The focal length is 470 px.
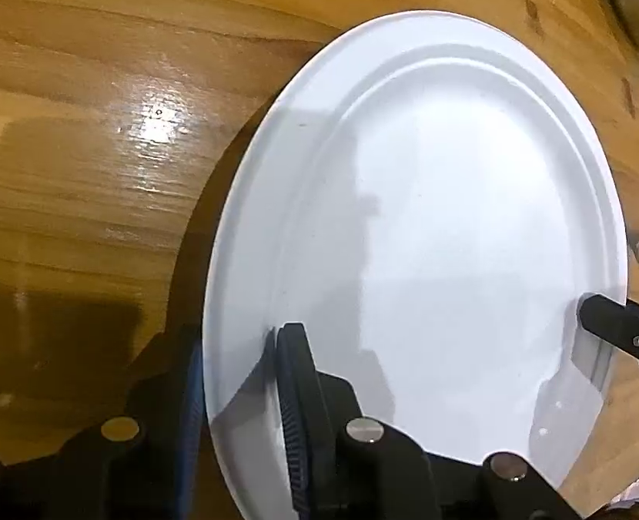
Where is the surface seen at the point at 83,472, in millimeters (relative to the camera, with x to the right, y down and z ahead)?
(-36, 35, 64)

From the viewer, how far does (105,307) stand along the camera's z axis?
12.4 centimetres

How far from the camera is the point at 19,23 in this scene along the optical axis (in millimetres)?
107

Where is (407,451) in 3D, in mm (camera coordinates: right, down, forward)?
(16, 33, 77)

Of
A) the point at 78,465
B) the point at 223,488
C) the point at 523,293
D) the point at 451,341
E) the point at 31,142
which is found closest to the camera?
the point at 78,465

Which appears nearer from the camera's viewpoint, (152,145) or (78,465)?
(78,465)

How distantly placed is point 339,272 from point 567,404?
157 millimetres

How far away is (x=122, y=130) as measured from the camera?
125mm

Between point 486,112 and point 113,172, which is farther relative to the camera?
point 486,112

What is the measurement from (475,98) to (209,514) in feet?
0.600

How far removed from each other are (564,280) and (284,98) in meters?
0.175

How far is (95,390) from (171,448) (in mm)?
61

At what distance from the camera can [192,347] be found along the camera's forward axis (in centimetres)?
11.0

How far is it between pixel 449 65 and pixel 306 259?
0.091 meters

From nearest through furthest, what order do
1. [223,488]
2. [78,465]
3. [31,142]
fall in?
[78,465] → [31,142] → [223,488]

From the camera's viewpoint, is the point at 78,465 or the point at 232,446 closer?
the point at 78,465

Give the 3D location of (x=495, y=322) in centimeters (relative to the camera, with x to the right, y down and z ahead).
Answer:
(7.7, 2.7, 19.4)

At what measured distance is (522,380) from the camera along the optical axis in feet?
0.679

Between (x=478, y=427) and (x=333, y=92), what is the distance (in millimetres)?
151

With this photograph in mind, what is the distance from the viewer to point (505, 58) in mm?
172

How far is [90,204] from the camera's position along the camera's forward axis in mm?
121

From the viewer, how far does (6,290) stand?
4.32 inches

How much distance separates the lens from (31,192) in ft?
0.369
